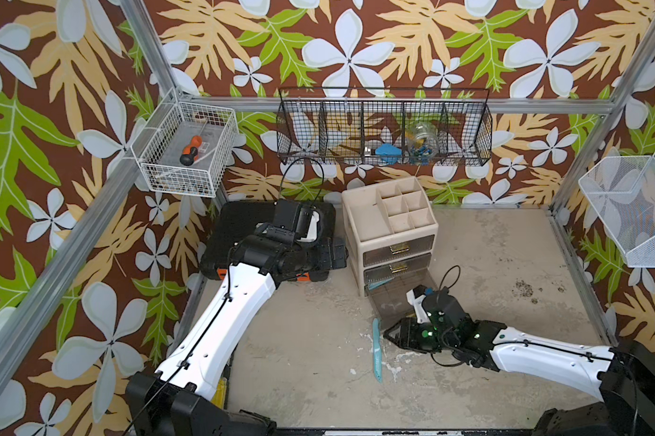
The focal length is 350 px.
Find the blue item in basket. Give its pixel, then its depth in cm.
(388, 152), 96.9 cm
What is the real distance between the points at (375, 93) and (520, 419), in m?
0.895
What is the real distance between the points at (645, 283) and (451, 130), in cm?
63.8
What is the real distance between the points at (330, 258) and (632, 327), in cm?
82.1
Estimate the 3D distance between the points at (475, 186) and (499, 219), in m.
0.144
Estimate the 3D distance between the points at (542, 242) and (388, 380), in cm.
69.2
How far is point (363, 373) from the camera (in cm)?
87.0
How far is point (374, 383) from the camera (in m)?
0.857
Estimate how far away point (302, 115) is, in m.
0.965
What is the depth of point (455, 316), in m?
0.654
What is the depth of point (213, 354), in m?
0.431
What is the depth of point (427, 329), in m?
0.731
